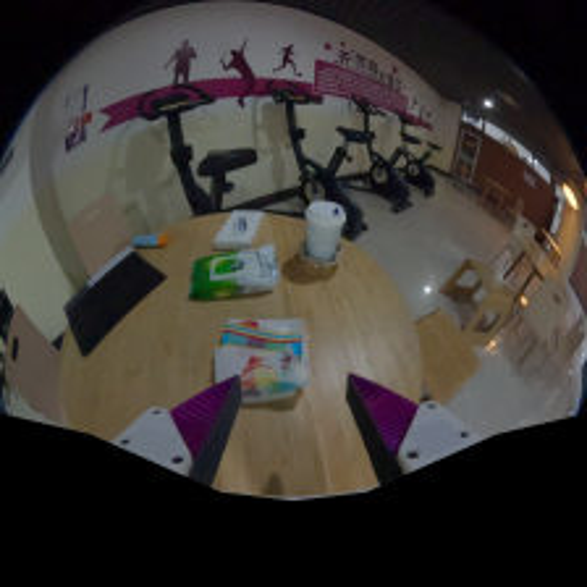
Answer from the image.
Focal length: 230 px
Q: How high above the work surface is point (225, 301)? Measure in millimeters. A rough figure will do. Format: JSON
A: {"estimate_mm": 0}
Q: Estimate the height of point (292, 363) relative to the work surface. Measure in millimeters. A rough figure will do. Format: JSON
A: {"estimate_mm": 48}
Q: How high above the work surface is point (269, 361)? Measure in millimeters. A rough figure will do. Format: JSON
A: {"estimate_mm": 46}
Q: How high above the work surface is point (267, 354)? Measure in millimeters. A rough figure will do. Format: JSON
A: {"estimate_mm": 42}
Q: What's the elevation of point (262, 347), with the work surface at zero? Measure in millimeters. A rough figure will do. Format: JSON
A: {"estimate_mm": 40}
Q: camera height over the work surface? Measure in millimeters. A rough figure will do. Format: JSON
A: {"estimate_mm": 376}
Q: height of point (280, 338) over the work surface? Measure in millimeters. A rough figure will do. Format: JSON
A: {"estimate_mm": 34}
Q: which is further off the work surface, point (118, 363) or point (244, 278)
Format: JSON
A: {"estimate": "point (244, 278)"}
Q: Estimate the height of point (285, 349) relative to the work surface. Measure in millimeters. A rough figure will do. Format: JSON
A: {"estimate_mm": 41}
